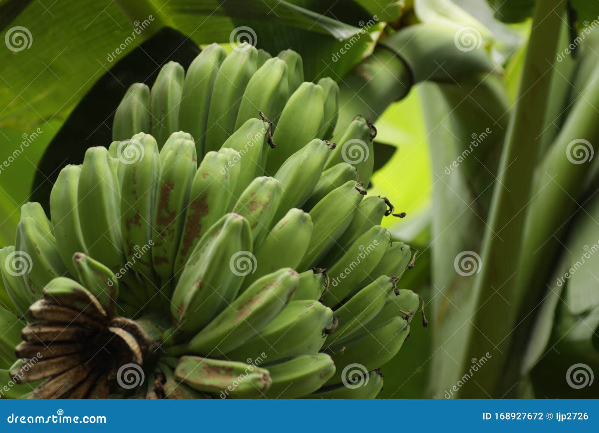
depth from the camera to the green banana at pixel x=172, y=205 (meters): 0.604
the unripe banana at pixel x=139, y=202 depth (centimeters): 60.9
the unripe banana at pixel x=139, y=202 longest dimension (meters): 0.129
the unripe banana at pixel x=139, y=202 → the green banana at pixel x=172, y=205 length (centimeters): 2.8
